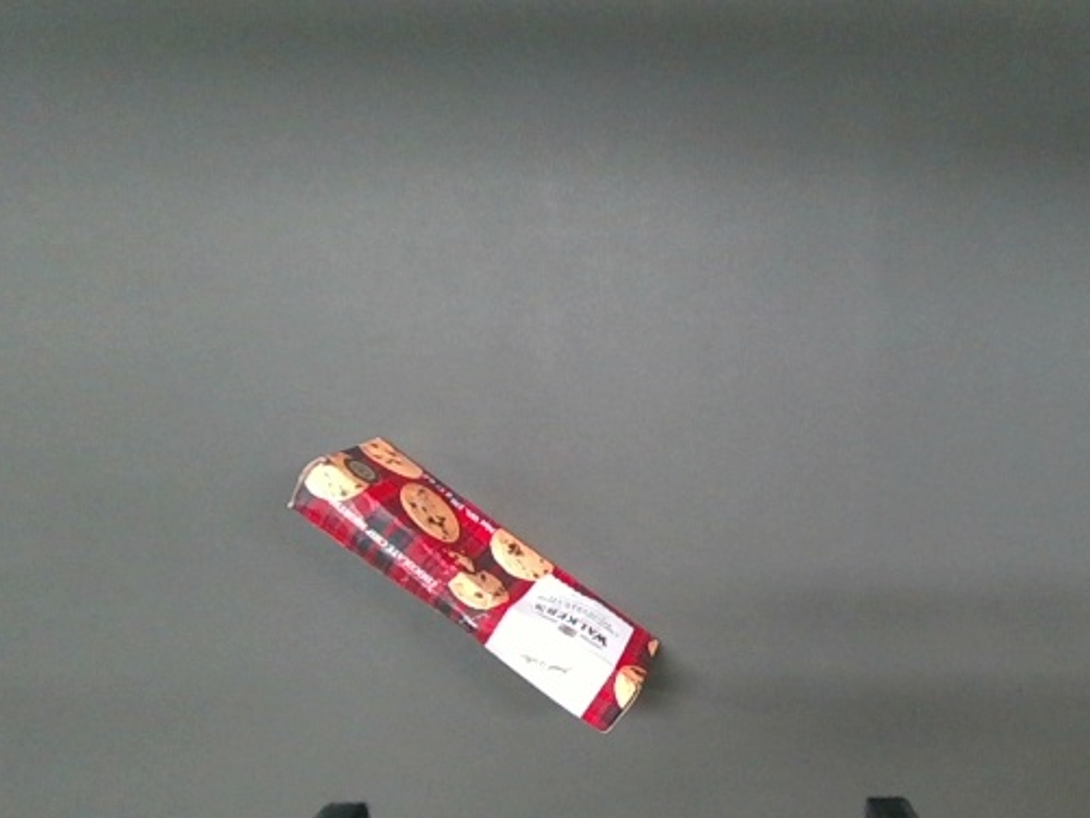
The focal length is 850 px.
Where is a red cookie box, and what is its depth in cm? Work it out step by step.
Pixel: (366, 494)
Edge pixels: (319, 460), (637, 692)
Apparent span = √((637 - 319)² + (692 - 460)²) = 394 px
True span ≈ 23.2 cm
Depth = focal length × true span / apparent span = 850 × 23.2 / 394 = 50.1 cm
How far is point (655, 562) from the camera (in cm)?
55.9
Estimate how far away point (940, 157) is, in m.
0.51
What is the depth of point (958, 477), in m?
0.55
